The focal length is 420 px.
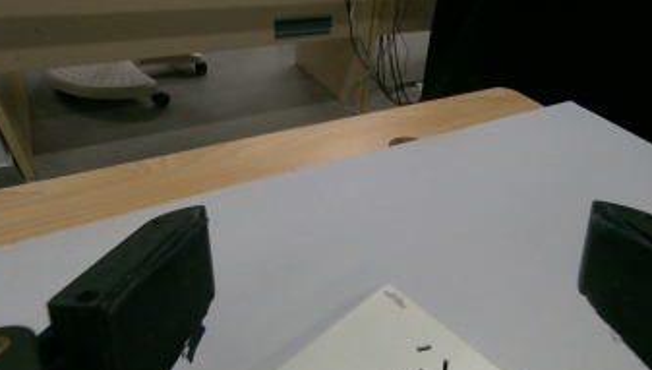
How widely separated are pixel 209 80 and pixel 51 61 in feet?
2.700

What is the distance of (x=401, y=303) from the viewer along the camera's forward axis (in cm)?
23.3

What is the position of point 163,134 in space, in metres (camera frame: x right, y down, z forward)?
(-0.592, -0.183, 1.581)

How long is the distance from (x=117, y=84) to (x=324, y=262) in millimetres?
1616

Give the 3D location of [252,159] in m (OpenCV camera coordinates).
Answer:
(-0.070, -0.024, 0.413)

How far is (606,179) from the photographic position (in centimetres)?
39.2

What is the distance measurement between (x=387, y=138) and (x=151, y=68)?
181.9 centimetres

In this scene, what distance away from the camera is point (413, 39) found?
5.691 ft

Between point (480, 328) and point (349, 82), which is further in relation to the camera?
point (349, 82)

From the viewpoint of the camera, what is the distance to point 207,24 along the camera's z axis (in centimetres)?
132.3

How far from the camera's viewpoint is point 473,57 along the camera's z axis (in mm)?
1344

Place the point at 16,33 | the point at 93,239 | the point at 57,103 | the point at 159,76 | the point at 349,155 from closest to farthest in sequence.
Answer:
the point at 93,239 → the point at 349,155 → the point at 16,33 → the point at 57,103 → the point at 159,76

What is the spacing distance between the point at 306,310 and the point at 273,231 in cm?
7.3

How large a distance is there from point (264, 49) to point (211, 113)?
0.762m

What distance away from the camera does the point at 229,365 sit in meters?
0.225

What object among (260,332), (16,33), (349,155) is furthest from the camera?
(16,33)

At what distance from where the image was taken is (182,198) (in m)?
0.362

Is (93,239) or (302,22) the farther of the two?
(302,22)

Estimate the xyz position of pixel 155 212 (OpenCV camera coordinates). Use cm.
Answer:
(-12.4, 2.0, 31.6)

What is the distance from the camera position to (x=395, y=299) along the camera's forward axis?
23.5cm

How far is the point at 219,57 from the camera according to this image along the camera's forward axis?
2186mm

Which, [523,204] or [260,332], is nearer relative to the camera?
[260,332]

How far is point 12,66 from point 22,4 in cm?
16.6
